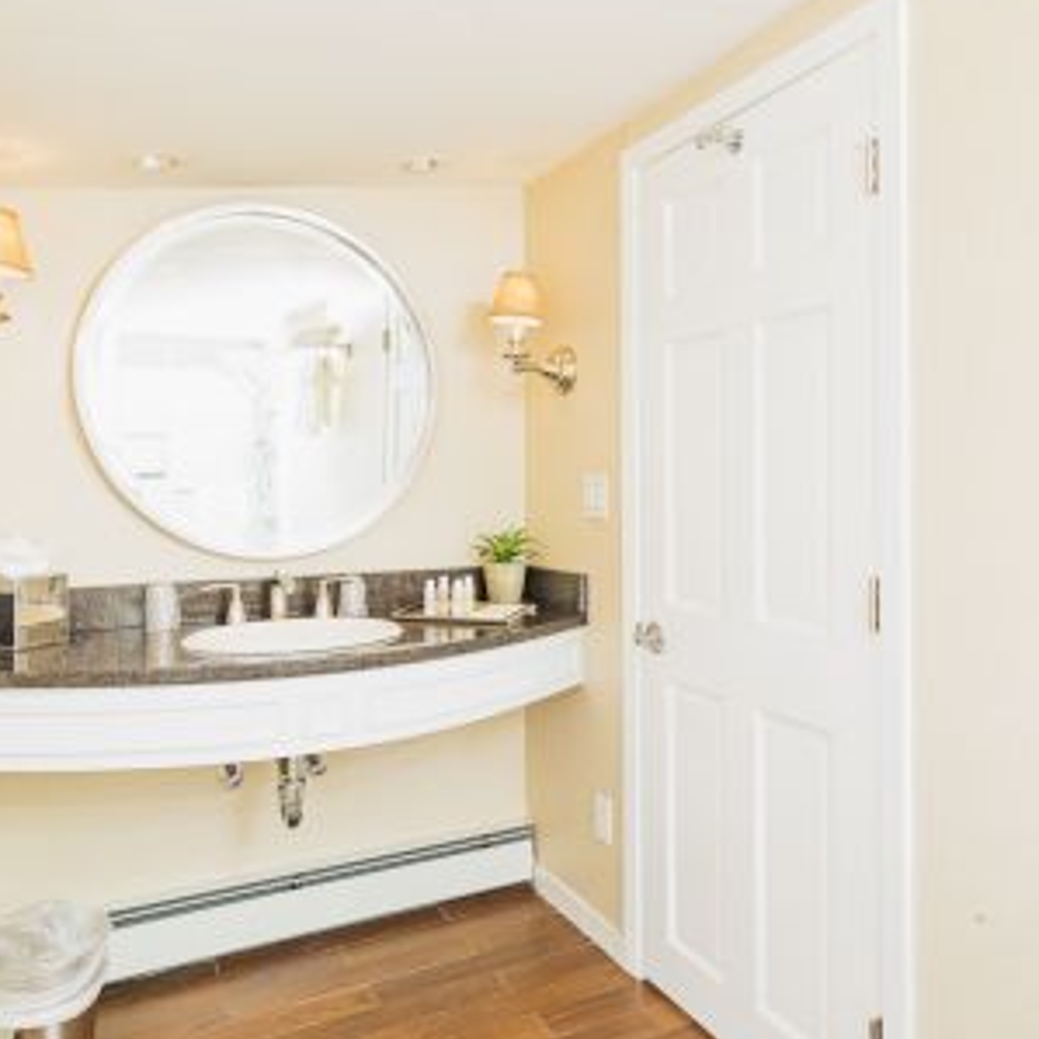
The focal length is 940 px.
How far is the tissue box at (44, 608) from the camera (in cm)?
230.1
